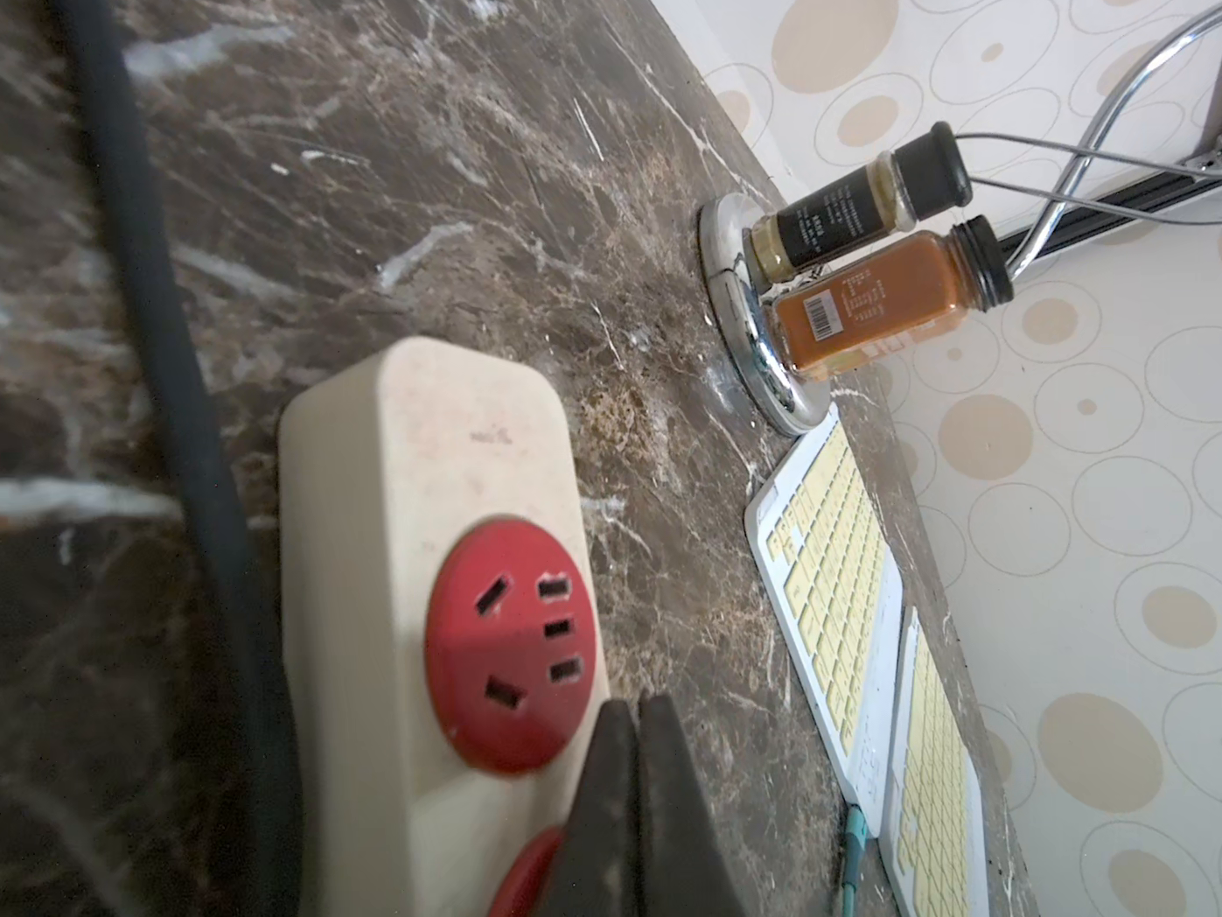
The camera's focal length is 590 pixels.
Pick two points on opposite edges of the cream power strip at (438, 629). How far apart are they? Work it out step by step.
Actual size ≈ 4.9 cm
Opposite edges: (284, 640), (595, 619)
Size in the image = √((595 - 284)² + (640 - 619)²) = 312 px
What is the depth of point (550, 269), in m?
0.19
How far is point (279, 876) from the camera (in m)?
0.08
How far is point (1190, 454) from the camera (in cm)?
64.3
